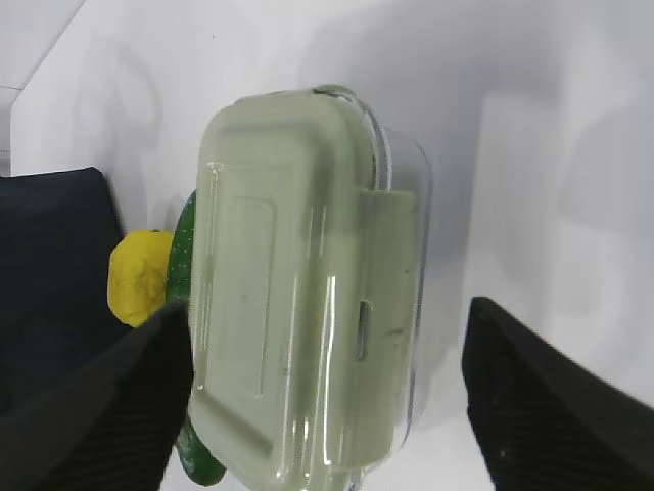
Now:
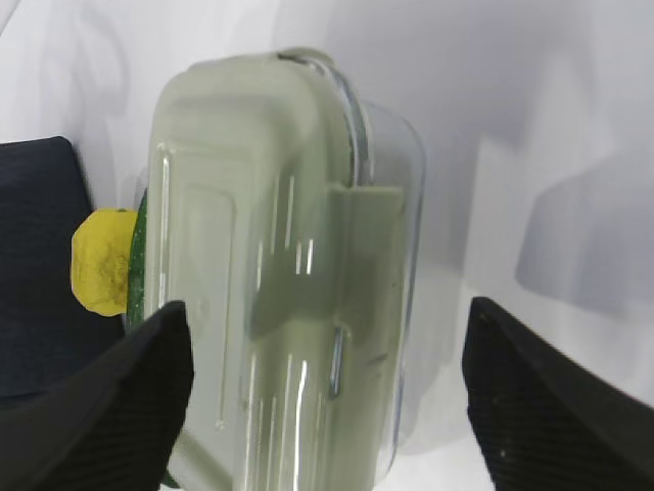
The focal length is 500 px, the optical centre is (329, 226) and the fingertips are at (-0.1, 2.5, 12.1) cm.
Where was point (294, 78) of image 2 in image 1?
[328, 107]
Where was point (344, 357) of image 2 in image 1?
[368, 327]
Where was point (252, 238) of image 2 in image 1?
[292, 237]
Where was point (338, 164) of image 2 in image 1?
[363, 172]
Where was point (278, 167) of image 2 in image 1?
[314, 177]
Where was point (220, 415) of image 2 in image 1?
[260, 390]
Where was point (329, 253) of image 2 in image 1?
[356, 243]
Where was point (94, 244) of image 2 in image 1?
[131, 261]
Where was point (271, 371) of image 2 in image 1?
[307, 340]
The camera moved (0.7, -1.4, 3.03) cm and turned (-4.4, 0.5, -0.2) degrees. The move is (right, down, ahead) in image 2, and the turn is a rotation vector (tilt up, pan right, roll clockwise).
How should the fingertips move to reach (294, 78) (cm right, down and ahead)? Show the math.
Match in image 1: (328, 107)
Lens distortion: small
Without the rotation = (328, 107) rotated by (4.4, -0.5, 0.2) degrees = (324, 66)
Disparity in x = 324 - 294 = 30 px
Pixels from centre = 324 - 329 = -5 px
Depth = (focal length * move right - pixels from centre * move ahead) / disparity = (500 * 0.7 - (-5) * 3.03) / 30 = (350 - (-15.15)) / 30 = 365.15 / 30 = 12.2 cm
Right of the camera = (x - centre x) * depth / focal length = (294 - 329) * 12.2 / 500 = -0.9 cm
Down from the camera = (y - centre y) * depth / focal length = (78 - 226) * 12.2 / 500 = -3.6 cm
From the fingertips = (right, down, depth) - fingertips = (-0.9, -3.6, 12.2) - (-0.1, 2.5, 12.1) = (-0.8, -6.1, 0.1) cm
Between the fingers? no
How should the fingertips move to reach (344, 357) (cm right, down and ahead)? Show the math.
Match in image 1: (368, 327)
Lens distortion: small
Without the rotation = (368, 327) rotated by (4.4, -0.5, 0.2) degrees = (363, 288)
Disparity in y = 288 - 357 = -69 px
Pixels from centre = 288 - 226 = 62 px
Depth = (focal length * move down - pixels from centre * move ahead) / disparity = (500 * (-1.4) - 62 * 3.03) / (-69) = (-700 - 187.86) / (-69) = -887.86 / (-69) = 12.9 cm
Right of the camera = (x - centre x) * depth / focal length = (344 - 329) * 12.9 / 500 = 0.4 cm
Down from the camera = (y - centre y) * depth / focal length = (357 - 226) * 12.9 / 500 = 3.4 cm
From the fingertips = (right, down, depth) - fingertips = (0.4, 3.4, 12.9) - (-0.1, 2.5, 12.1) = (0.5, 0.9, 0.8) cm
Between the fingers? maybe
